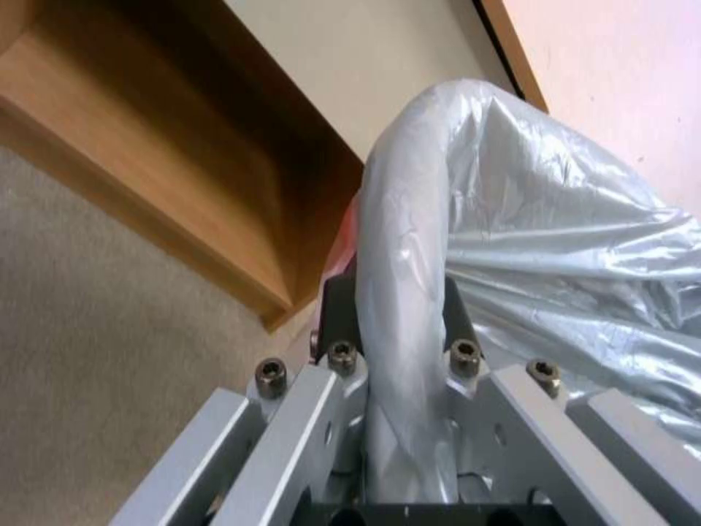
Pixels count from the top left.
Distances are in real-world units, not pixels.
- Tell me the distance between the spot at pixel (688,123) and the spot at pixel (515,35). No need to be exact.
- The spot at pixel (688,123) and the spot at pixel (515,35) sit about 786 mm from each other.
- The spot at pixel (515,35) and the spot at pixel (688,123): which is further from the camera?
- Of the spot at pixel (515,35) and the spot at pixel (688,123), the one with the larger depth is the spot at pixel (688,123).
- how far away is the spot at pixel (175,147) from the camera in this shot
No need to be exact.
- The spot at pixel (175,147) has a depth from the camera of 460 mm.
